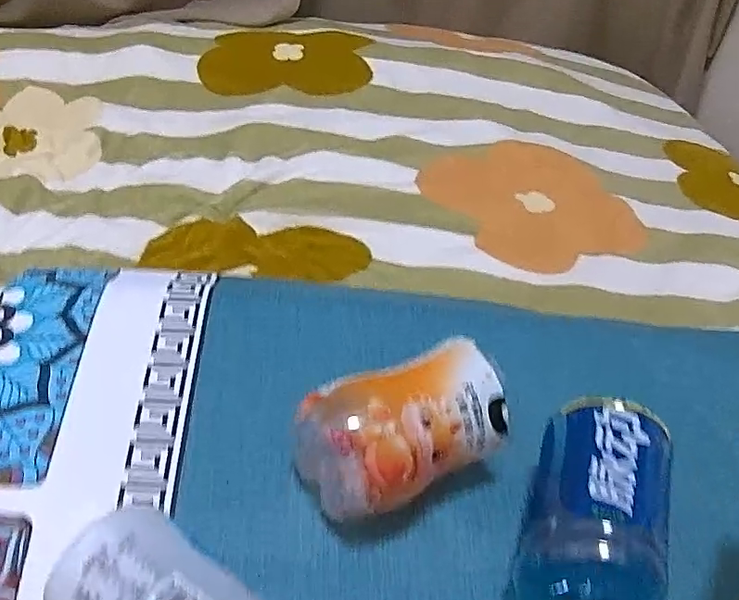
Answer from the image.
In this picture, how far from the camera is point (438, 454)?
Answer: around 27.9 centimeters
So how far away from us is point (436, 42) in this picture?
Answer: around 118.5 centimeters
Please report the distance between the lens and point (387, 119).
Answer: around 94.1 centimeters
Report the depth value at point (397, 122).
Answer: around 93.9 centimeters
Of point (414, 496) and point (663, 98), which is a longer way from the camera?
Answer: point (663, 98)
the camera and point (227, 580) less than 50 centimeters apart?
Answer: yes
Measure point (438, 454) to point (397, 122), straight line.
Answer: around 73.0 centimeters
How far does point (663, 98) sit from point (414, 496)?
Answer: around 120.3 centimeters
